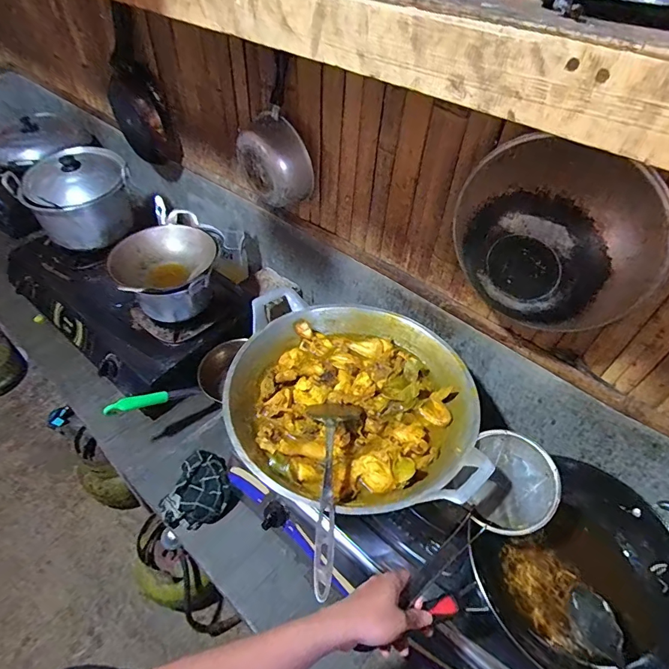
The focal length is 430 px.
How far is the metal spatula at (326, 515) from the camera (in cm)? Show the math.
Endpoints: (325, 403), (325, 602)
Real size ≈ 29.5 cm
Size in the image = 602 - 403 = 199 px
Depth = focal length · real size / size in the image = 430 · 29.5 / 199 = 63.7 cm
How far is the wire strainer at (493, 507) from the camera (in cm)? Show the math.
Endpoints: (501, 429), (416, 605)
Real size ≈ 28.1 cm
Size in the image = √((501 - 416)² + (605 - 429)²) = 195 px
Depth = focal length · real size / size in the image = 430 · 28.1 / 195 = 62.0 cm
